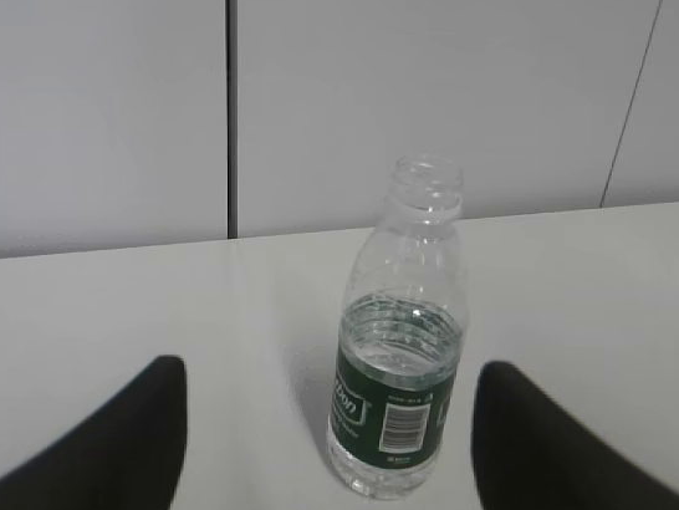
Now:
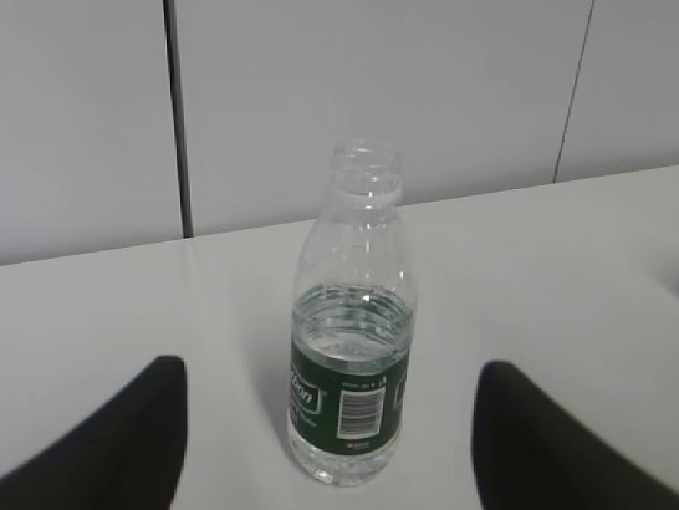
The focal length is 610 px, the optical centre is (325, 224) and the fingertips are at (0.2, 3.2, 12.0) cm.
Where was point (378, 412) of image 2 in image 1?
[422, 428]
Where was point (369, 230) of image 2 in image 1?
[426, 245]
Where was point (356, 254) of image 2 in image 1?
[409, 267]
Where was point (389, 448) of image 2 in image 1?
[429, 465]
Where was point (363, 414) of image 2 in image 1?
[407, 429]
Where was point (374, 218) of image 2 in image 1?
[432, 233]
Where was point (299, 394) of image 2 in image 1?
[342, 404]
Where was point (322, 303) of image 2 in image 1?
[370, 313]
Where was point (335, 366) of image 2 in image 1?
[381, 378]
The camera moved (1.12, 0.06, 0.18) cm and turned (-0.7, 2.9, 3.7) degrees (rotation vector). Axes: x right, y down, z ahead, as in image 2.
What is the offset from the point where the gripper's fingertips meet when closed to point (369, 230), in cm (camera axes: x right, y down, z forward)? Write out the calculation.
In image 1: (426, 245)
Lens distortion: small
Without the rotation = (426, 245) rotated by (0.7, -2.9, -3.7) degrees = (395, 232)
Parallax in x = 395 − 369 = 26 px
Pixels from centre = 395 − 325 = 70 px
Depth = (focal length × move right − pixels from centre × move ahead) ÷ parallax = (610 × 1.12 − 70 × 0.18) ÷ 26 = (683.2 − 12.6) ÷ 26 = 670.6 ÷ 26 = 25.8 cm
Right of the camera = (x − centre x) × depth ÷ focal length = (369 − 325) × 25.8 ÷ 610 = 1.9 cm
Down from the camera = (y − centre y) × depth ÷ focal length = (230 − 224) × 25.8 ÷ 610 = 0.3 cm
From the fingertips = (right, down, depth) − fingertips = (1.9, 0.3, 25.8) − (0.2, 3.2, 12.0) = (1.7, -2.9, 13.8) cm
Between the fingers? no
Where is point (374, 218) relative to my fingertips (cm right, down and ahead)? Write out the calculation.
In image 1: (432, 233)
Lens distortion: small
Without the rotation = (432, 233) rotated by (0.7, -2.9, -3.7) degrees = (401, 220)
Parallax in x = 401 − 374 = 27 px
Pixels from centre = 401 − 325 = 76 px
Depth = (focal length × move right − pixels from centre × move ahead) ÷ parallax = (610 × 1.12 − 76 × 0.18) ÷ 27 = (683.2 − 13.68) ÷ 27 = 669.52 ÷ 27 = 24.8 cm
Right of the camera = (x − centre x) × depth ÷ focal length = (374 − 325) × 24.8 ÷ 610 = 2.0 cm
Down from the camera = (y − centre y) × depth ÷ focal length = (218 − 224) × 24.8 ÷ 610 = -0.2 cm
From the fingertips = (right, down, depth) − fingertips = (2.0, -0.2, 24.8) − (0.2, 3.2, 12.0) = (1.8, -3.4, 12.8) cm
Between the fingers? no
